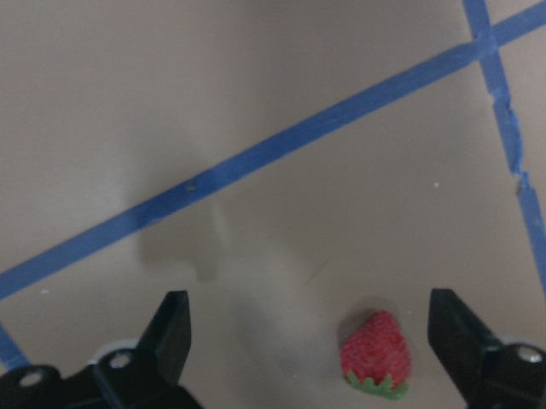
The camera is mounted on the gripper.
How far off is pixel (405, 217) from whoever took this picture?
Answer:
I'd estimate 184 mm.
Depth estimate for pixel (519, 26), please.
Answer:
172 mm or so.
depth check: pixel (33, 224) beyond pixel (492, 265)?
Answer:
No.
